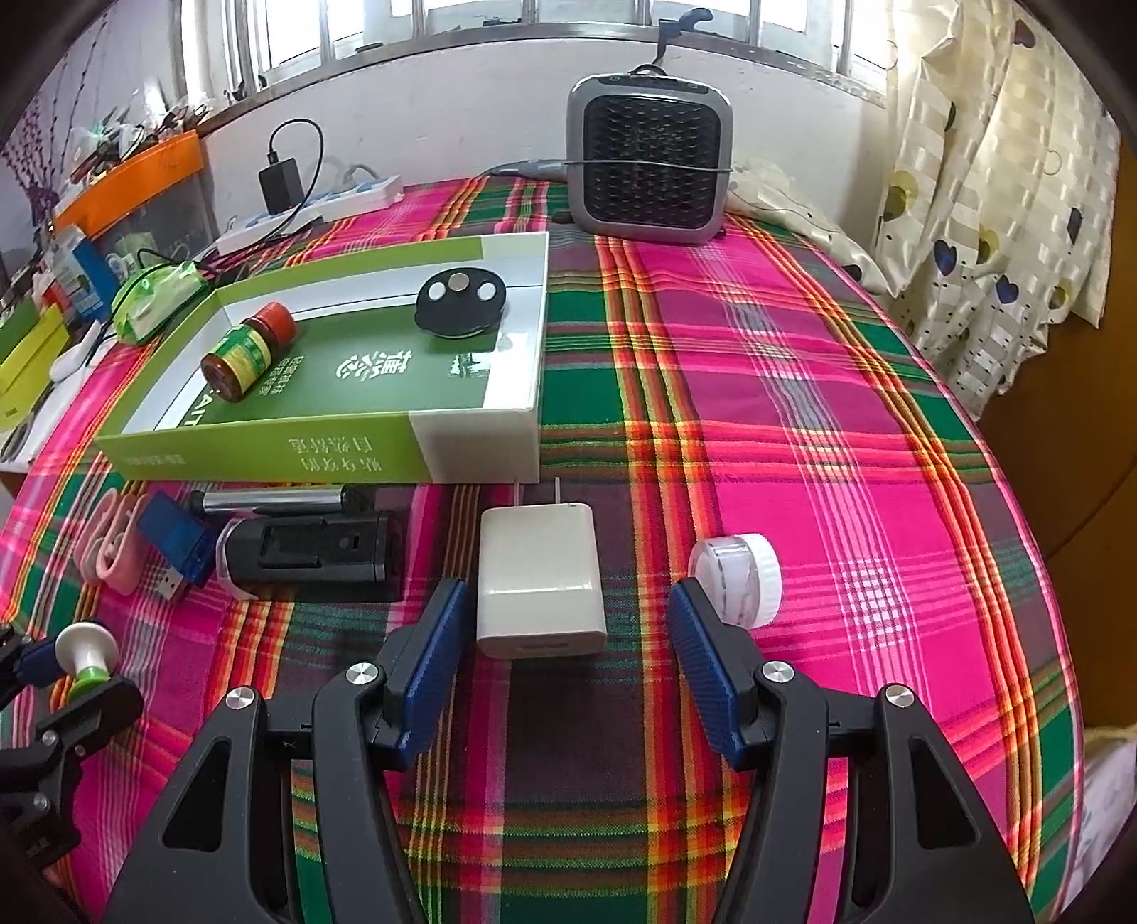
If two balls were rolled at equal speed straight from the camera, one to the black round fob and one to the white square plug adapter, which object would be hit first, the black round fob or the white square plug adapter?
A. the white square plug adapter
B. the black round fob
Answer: A. the white square plug adapter
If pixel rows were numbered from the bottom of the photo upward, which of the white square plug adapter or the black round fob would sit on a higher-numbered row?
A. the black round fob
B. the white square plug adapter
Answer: A. the black round fob
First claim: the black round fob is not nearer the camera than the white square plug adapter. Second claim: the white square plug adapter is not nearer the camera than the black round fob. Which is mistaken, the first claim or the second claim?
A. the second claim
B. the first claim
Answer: A. the second claim
